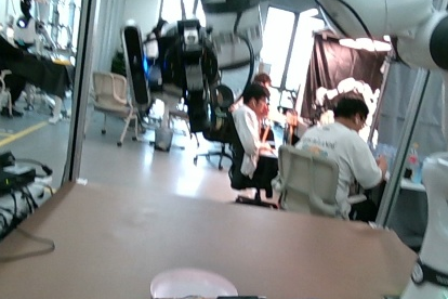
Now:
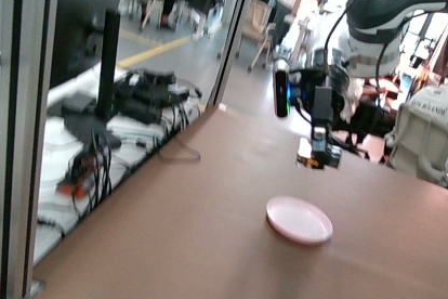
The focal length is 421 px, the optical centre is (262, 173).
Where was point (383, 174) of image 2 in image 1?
[279, 219]
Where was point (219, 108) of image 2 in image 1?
[77, 184]
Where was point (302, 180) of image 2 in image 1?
[192, 245]
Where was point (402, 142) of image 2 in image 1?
[289, 184]
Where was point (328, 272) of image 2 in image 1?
out of view
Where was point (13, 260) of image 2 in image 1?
out of view
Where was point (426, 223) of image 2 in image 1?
[337, 260]
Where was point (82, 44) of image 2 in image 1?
out of view
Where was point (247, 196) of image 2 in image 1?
[123, 280]
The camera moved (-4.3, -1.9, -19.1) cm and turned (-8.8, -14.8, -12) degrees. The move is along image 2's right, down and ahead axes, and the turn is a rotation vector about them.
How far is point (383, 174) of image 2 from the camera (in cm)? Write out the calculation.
In image 1: (279, 219)
Lens distortion: small
With the camera's turn undone = (279, 219) rotated by (8.8, 14.8, 12) degrees = (387, 169)
Parallax in y = 169 - 174 = -5 px, too small to triangulate
Estimated depth ≈ 163.3 cm
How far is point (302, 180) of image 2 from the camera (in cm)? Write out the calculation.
In image 1: (192, 245)
Lens distortion: small
With the camera's turn undone = (192, 245) rotated by (8.8, 14.8, 12) degrees = (295, 175)
Parallax in x = 295 - 302 = -7 px, too small to triangulate
Estimated depth ≈ 136.0 cm
